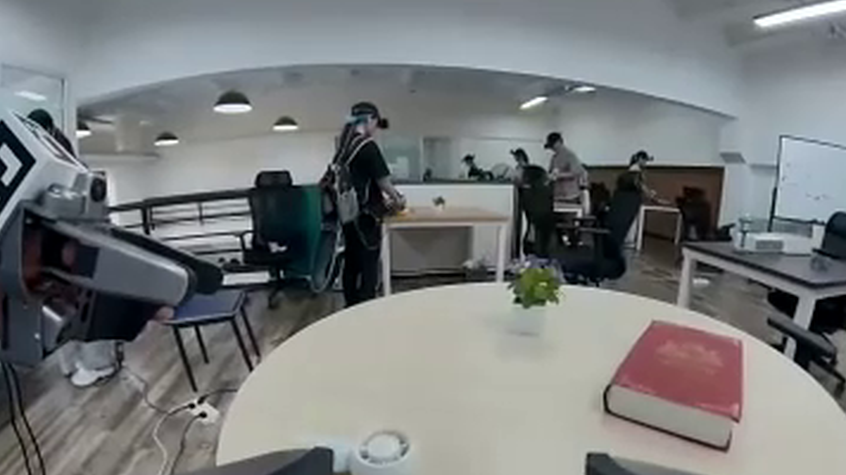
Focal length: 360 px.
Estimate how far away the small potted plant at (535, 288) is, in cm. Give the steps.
Physical span ~ 14.8 cm
Endpoints: (521, 331), (544, 261)
Apparent span = sqrt((544 - 521)**2 + (331 - 261)**2) = 74 px
Depth = focal length * physical span / apparent span = 360 * 14.8 / 74 = 72.0 cm
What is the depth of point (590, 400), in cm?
50.4
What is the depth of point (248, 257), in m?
2.992
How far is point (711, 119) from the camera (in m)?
4.831
